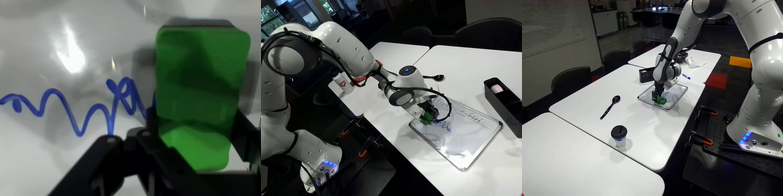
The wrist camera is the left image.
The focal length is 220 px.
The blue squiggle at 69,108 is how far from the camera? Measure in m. about 0.178 meters
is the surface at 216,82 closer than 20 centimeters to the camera yes
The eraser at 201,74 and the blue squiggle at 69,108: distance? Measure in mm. about 103 millimeters
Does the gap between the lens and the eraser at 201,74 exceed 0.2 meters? no
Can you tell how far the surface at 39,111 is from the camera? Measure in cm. about 18.0 centimeters
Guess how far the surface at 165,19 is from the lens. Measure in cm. about 14.6 centimeters
